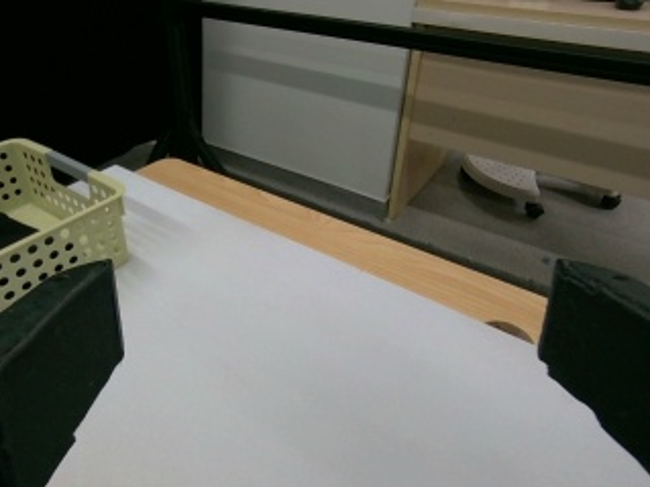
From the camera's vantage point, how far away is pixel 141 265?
1.463 feet

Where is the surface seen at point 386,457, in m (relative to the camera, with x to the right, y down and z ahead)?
(0.041, 0.144, 0.301)

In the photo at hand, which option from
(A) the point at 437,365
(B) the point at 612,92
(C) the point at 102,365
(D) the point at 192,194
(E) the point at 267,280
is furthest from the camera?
(B) the point at 612,92

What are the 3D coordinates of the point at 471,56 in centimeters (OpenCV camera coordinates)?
(30.2, -39.0, 94.2)

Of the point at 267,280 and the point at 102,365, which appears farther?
the point at 267,280

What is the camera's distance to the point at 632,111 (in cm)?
115.2

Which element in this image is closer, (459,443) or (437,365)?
(459,443)

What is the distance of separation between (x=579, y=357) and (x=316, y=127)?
5.243ft

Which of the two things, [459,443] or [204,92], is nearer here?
[459,443]

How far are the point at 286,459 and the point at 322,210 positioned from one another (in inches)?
55.55

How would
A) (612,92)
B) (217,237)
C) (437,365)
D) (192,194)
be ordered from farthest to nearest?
(612,92), (192,194), (217,237), (437,365)

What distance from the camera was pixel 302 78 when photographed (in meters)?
1.547

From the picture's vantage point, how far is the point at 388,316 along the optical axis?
408 mm

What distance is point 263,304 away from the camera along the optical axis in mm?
412

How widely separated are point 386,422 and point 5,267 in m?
0.318

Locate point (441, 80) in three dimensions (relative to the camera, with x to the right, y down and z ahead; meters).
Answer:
(0.343, -0.486, 1.346)

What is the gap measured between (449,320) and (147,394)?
26.4 centimetres

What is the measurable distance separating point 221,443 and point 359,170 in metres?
1.395

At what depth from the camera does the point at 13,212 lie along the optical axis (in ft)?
1.657

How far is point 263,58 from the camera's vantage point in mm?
1582

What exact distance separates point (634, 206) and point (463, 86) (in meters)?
1.008

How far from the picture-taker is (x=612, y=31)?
105.7cm

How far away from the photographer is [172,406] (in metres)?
0.319
